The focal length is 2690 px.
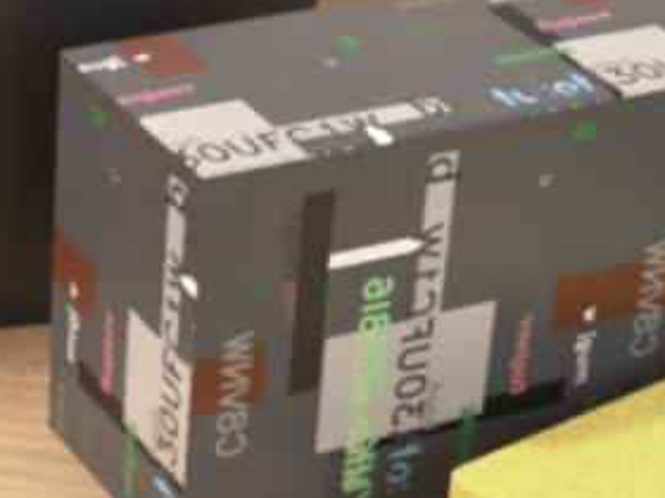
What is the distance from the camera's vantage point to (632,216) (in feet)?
1.945

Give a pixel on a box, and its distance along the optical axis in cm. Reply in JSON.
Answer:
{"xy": [409, 238], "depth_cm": 56.1}

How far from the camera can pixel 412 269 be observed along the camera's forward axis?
56.6cm

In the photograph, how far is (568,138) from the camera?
57.2 cm

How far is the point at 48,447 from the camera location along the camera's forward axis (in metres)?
0.611

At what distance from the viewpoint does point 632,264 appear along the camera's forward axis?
0.599 metres
